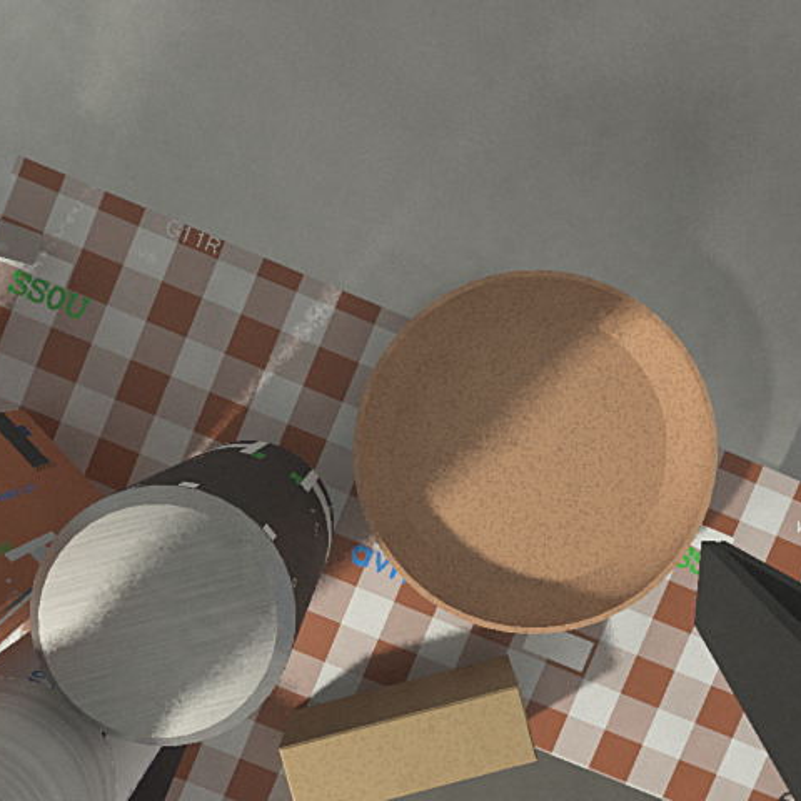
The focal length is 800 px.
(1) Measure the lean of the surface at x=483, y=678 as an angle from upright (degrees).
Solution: Roughly 0°
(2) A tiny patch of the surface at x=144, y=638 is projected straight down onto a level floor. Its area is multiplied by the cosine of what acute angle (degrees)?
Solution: Roughly 0°
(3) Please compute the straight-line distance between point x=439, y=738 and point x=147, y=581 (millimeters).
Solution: Roughly 144 mm
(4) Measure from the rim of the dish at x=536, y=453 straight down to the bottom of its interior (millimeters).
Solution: Roughly 16 mm
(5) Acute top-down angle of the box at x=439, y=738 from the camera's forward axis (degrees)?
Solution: Roughly 73°
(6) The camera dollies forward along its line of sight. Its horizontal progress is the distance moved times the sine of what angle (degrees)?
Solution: Roughly 3°
